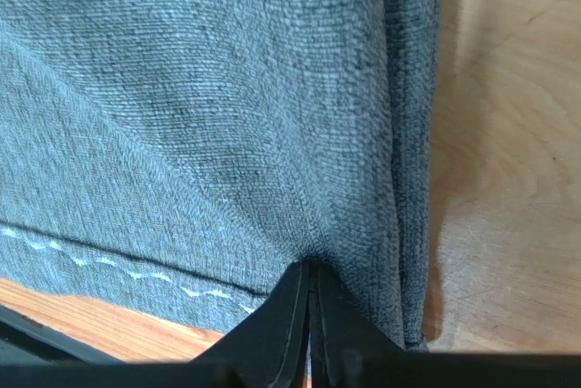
What's the sideways correction so the jaws line up with the cloth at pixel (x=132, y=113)?
left by 0.051 meters

Range to the cloth?
0.141 meters

